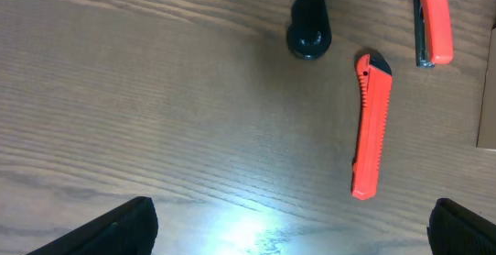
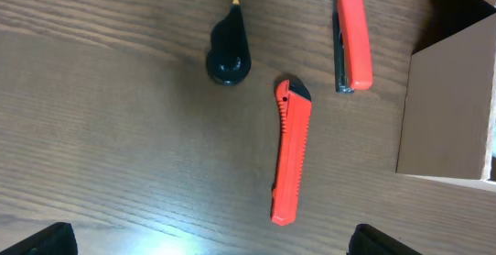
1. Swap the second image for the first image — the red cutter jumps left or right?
right
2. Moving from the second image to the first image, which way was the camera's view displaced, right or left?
left
